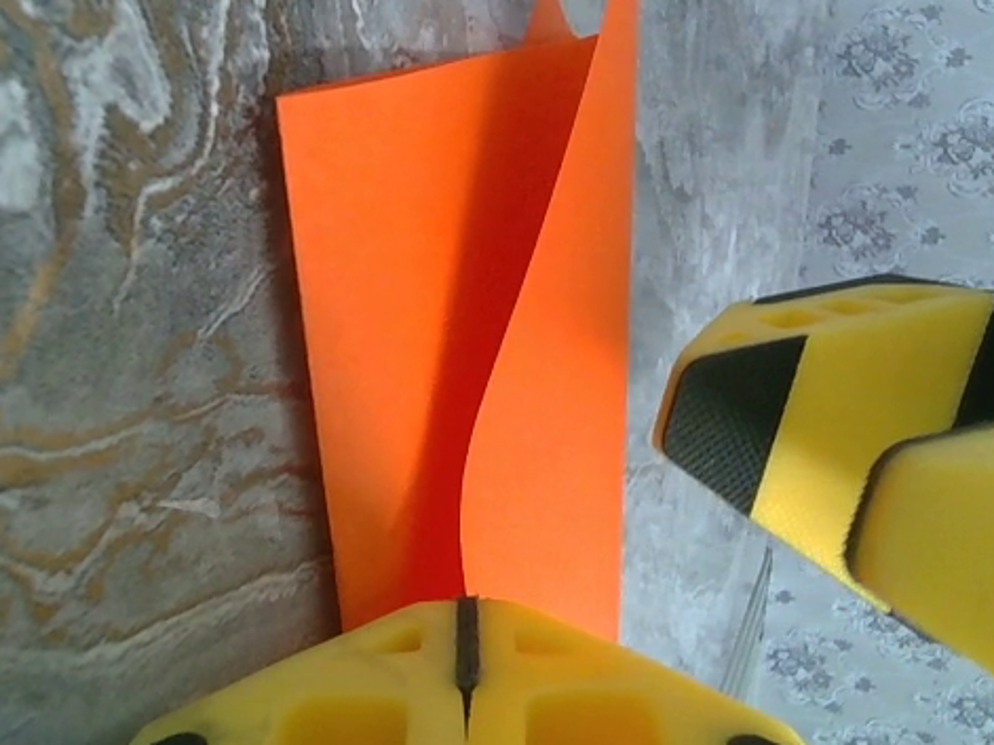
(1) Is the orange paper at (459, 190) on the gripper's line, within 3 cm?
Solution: no
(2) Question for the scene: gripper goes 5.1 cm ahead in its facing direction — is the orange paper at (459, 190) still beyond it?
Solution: no
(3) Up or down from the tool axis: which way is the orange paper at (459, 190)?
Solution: up
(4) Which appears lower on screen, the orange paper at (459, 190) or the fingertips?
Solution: the fingertips
